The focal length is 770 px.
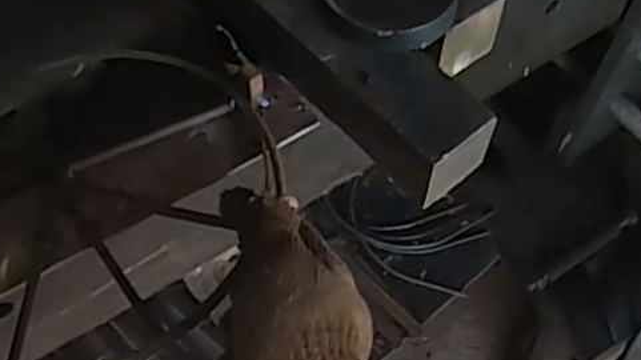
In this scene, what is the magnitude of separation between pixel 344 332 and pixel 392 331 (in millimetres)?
644

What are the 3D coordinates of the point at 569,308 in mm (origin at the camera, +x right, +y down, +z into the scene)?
(429, 221, 1282)

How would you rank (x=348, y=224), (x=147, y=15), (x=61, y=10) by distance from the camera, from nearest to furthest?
(x=61, y=10) < (x=147, y=15) < (x=348, y=224)

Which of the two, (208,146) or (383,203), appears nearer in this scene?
(208,146)

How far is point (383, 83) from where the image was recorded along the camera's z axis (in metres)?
0.417

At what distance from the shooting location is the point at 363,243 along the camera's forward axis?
102.9 centimetres

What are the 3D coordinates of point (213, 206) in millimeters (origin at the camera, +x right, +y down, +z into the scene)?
(-60, 15, 439)

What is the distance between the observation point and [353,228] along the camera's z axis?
102.7 cm

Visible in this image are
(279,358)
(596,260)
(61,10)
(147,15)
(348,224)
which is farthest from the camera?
(596,260)

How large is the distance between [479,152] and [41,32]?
35.7cm

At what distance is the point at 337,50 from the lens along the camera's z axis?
433mm

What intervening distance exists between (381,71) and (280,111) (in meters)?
0.069

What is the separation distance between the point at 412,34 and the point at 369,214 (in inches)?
24.86

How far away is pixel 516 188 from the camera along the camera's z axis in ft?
3.572

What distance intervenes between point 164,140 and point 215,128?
0.096 feet

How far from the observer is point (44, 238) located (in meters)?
0.415

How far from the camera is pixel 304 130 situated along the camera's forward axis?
45.2 cm

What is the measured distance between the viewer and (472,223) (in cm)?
105.0

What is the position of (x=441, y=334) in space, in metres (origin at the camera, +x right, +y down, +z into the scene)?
(0.216, 0.275, 1.345)

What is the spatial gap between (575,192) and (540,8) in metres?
0.466

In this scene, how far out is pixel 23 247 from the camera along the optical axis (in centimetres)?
41.5

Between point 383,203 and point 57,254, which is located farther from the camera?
point 383,203

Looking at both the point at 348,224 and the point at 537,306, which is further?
the point at 537,306
